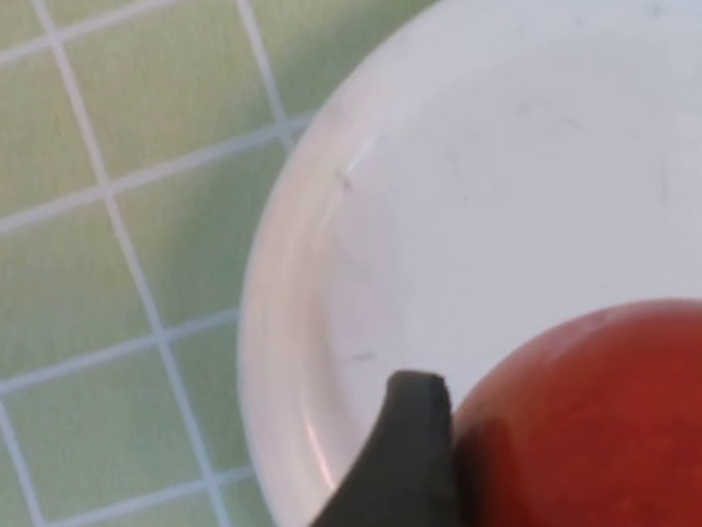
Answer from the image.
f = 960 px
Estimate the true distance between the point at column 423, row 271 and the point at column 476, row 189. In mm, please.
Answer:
24 millimetres.
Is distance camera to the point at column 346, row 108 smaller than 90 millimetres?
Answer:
No.
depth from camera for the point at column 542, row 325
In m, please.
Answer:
0.230 metres.
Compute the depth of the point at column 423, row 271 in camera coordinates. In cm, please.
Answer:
23.4 centimetres.
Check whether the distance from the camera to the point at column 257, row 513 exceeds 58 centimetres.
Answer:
No.
